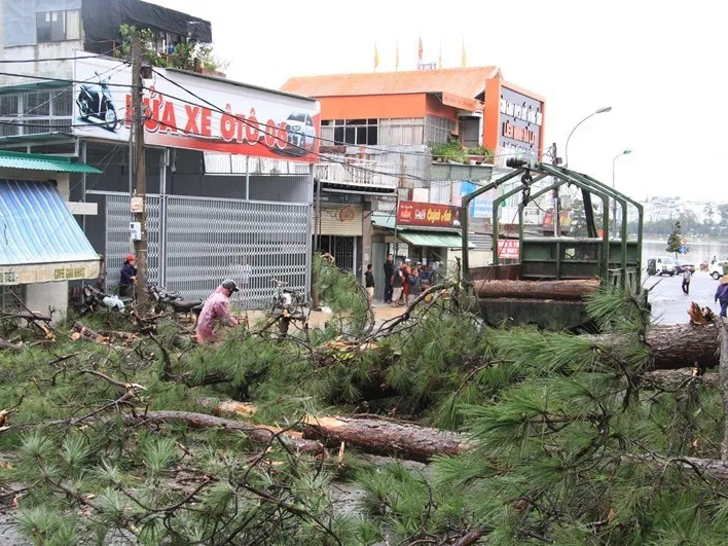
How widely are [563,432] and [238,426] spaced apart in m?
3.18

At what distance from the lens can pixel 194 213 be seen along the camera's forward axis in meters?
19.0

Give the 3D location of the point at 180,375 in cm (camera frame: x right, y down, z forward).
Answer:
(-171, 96, 786)

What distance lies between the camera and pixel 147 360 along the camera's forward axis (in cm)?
864

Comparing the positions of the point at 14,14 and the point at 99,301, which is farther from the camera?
the point at 14,14

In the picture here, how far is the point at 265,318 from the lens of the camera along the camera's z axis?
857 centimetres

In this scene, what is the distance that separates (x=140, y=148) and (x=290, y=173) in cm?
925

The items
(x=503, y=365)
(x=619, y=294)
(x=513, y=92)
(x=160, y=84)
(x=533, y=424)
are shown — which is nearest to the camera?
(x=533, y=424)

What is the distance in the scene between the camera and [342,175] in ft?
84.7

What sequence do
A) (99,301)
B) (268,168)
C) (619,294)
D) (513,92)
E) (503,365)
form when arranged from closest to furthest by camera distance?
1. (619,294)
2. (503,365)
3. (99,301)
4. (268,168)
5. (513,92)

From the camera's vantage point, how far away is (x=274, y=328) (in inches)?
339

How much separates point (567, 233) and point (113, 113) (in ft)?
31.2

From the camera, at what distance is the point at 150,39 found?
21.0 metres

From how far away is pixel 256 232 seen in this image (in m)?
20.7

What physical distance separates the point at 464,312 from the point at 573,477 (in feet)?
13.8

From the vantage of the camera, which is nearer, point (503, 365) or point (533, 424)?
point (533, 424)

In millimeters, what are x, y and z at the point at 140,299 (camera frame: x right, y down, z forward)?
(-3819, 457, 14387)

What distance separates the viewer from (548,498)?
338 cm

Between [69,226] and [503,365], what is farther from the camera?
[69,226]

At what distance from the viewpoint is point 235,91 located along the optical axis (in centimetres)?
1985

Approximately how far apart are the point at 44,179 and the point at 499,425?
14.2 meters

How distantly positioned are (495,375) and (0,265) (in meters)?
10.1

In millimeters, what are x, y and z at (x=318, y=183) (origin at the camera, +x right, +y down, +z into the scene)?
(-1263, -2472, 23218)
